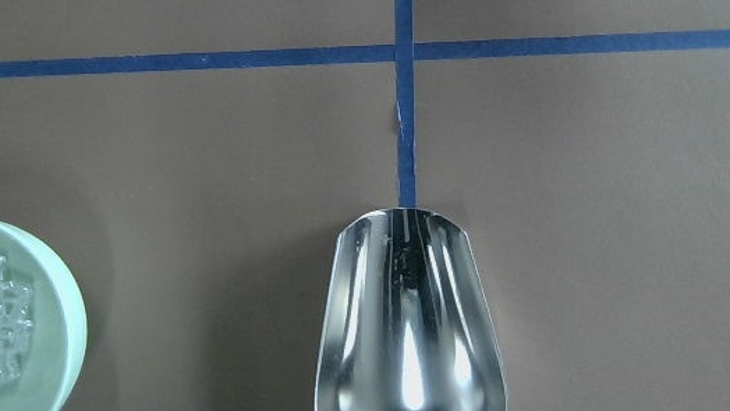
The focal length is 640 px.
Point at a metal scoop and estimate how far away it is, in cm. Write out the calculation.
Location: (411, 386)
Edge pixels: (321, 349), (498, 349)
Apparent span = 498 - 321 = 177 px
Actual span ~ 9.5 cm
Distance = focal length * actual span / apparent span = 640 * 9.5 / 177 = 34.4 cm
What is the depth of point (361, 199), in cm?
37.4
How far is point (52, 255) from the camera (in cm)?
36.9
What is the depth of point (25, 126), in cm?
39.6
